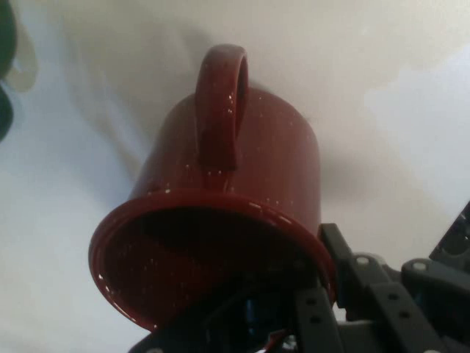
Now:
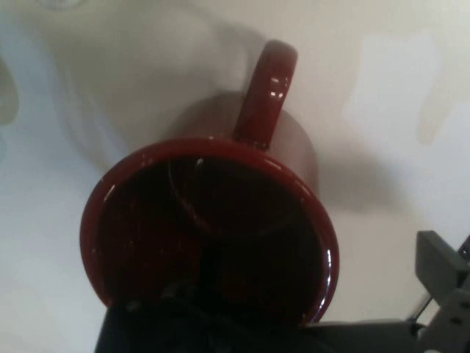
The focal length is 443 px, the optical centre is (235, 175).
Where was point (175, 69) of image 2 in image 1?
[188, 34]
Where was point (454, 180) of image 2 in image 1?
[457, 143]
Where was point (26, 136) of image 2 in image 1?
[42, 102]
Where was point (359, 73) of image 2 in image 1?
[366, 37]
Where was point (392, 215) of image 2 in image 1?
[397, 178]
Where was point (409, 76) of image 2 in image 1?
[414, 39]
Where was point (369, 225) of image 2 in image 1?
[374, 189]
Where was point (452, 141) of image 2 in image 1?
[455, 104]
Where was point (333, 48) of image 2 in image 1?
[341, 12]
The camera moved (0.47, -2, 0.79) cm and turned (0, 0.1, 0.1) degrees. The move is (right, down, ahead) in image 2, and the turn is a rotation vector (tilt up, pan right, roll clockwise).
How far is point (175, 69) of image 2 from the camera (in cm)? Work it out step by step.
Same point in image 1: (188, 34)
Lens distortion: small
With the camera's turn undone = (188, 34) rotated by (0, -0.1, -0.1) degrees = (187, 34)
Parallax in y = 34 - 69 = -35 px
Pixels from centre = 34 - 175 = -141 px
Depth = (focal length * move down - pixels from centre * move ahead) / parallax = (443 * (-2) - (-141) * 0.79) / (-35) = (-886 - (-111.39)) / (-35) = -774.61 / (-35) = 22.1 cm
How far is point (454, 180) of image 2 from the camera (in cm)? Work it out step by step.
Same point in image 1: (457, 143)
Lens distortion: small
With the camera's turn undone = (457, 143) rotated by (0, -0.1, -0.1) degrees = (456, 143)
Parallax in y = 143 - 180 = -37 px
Pixels from centre = 143 - 175 = -32 px
Depth = (focal length * move down - pixels from centre * move ahead) / parallax = (443 * (-2) - (-32) * 0.79) / (-37) = (-886 - (-25.28)) / (-37) = -860.72 / (-37) = 23.3 cm
